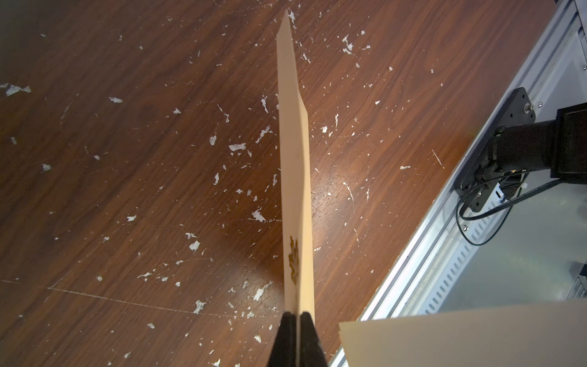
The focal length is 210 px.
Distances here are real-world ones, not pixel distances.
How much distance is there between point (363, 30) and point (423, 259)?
312 mm

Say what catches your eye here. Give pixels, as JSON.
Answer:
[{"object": "envelope", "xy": [295, 159]}]

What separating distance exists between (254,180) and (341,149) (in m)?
0.11

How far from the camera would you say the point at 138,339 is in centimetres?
19.3

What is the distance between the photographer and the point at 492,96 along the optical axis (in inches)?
13.02

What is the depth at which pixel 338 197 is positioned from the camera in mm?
253

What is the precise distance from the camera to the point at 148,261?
0.19 meters

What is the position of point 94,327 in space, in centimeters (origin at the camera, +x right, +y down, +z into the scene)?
(-17.6, 11.4, 18.1)

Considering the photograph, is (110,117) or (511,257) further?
(511,257)

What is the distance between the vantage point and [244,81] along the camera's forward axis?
7.94 inches

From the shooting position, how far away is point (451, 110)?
0.997ft

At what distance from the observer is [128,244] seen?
0.600 ft

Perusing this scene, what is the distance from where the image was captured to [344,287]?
271 mm

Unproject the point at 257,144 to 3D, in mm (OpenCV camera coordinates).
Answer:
(-37, -43, 212)

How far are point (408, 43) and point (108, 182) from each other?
360mm

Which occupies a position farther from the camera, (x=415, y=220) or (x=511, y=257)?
(x=511, y=257)

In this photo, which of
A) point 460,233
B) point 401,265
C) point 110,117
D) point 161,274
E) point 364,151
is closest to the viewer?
point 110,117

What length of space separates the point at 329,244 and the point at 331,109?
0.15m
